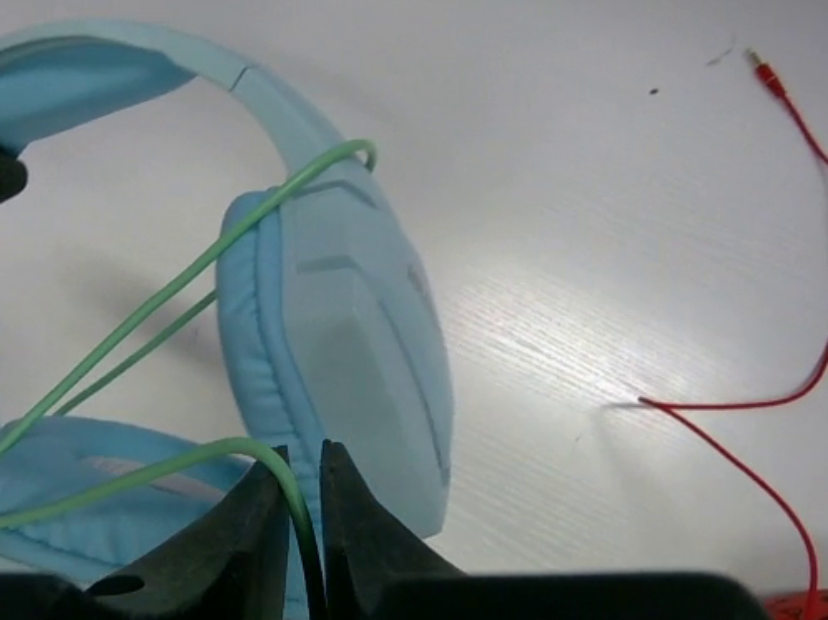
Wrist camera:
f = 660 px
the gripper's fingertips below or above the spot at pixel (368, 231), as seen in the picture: below
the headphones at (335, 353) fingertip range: 0.042 meters
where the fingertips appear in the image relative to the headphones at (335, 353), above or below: below
